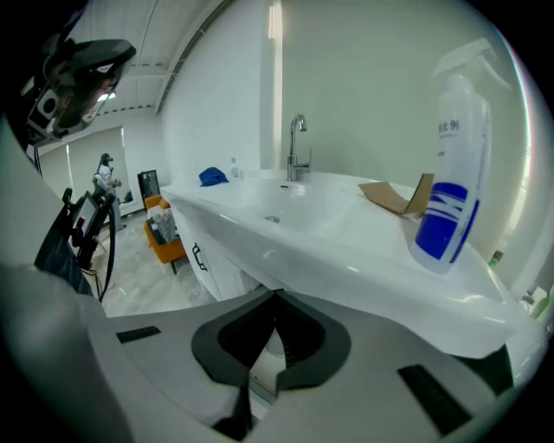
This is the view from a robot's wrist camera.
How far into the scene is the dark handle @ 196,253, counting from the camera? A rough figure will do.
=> 0.45 m.
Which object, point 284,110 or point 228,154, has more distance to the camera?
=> Point 228,154.
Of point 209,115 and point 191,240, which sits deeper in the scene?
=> Point 209,115.
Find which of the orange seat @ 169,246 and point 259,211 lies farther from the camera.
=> The orange seat @ 169,246.
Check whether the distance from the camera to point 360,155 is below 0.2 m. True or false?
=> False.
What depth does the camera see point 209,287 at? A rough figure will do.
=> 0.67 m.
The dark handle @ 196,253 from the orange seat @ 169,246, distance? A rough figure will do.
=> 0.72 m.
